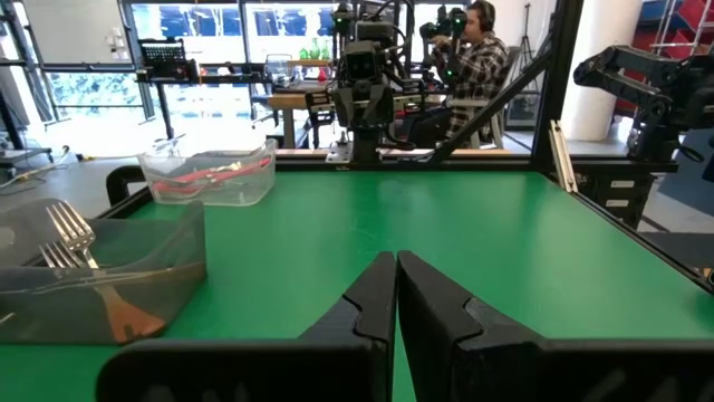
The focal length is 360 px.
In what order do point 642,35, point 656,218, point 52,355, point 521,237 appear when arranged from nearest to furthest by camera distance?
point 52,355 → point 521,237 → point 656,218 → point 642,35

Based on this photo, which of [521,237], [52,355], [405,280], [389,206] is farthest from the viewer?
[389,206]

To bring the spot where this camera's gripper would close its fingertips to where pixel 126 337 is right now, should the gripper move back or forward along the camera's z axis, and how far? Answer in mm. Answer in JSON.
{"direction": "forward", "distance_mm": 191}

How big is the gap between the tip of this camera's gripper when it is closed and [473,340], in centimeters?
5.3

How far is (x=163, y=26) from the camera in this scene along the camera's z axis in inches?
138.26

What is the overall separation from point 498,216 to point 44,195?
3328 mm

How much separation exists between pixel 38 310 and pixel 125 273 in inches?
3.39

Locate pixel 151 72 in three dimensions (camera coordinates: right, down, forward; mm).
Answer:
(-1962, -1238, 3353)

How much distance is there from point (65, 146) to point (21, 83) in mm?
705

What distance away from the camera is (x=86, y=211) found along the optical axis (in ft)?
7.932

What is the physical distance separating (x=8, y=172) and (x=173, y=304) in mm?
3821

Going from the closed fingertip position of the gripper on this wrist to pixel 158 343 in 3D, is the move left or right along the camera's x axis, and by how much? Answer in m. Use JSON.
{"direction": "left", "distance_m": 0.030}

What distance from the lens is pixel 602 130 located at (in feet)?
12.974

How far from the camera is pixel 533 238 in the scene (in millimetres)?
480

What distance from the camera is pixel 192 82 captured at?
340.4 centimetres

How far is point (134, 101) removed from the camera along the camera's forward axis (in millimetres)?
3745

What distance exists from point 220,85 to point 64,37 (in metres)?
1.644

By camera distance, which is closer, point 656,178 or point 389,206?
point 389,206

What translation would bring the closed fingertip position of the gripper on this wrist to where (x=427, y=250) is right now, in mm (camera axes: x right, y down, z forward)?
(74, 39, 343)

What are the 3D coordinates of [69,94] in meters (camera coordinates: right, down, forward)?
(-2.999, -1.133, 3.683)

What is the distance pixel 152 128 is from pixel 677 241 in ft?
15.141

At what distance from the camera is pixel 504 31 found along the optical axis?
12.141 feet

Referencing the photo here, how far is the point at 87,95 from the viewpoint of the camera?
369.7 cm

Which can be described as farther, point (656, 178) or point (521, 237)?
point (656, 178)

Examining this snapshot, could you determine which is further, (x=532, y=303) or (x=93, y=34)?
(x=93, y=34)

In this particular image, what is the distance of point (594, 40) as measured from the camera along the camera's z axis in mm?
3858

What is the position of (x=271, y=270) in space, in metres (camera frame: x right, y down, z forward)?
(-0.101, 0.076, 0.412)
